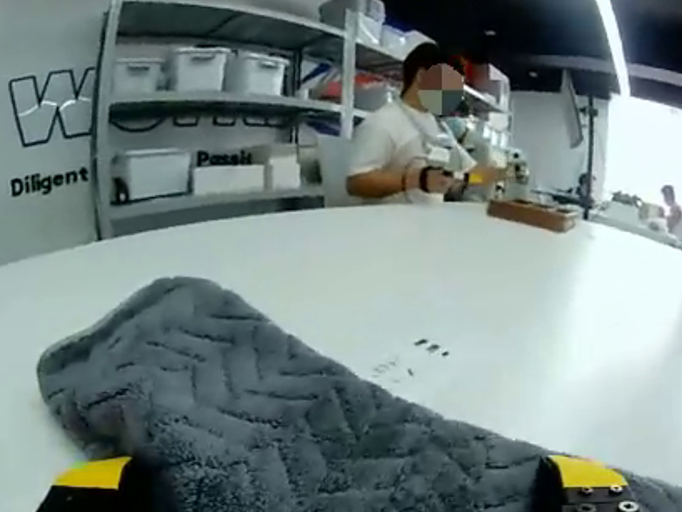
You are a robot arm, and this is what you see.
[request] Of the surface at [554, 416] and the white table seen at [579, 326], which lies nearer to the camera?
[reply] The surface at [554, 416] is closest.
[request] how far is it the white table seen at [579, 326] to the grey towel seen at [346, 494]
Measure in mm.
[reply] Close to 287 millimetres.
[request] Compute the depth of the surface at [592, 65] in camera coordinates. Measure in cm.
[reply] 352 centimetres or so.
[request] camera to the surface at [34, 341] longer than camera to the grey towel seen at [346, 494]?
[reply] yes
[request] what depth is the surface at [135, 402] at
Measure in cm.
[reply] Around 11 centimetres.
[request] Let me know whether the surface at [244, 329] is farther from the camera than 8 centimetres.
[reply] yes
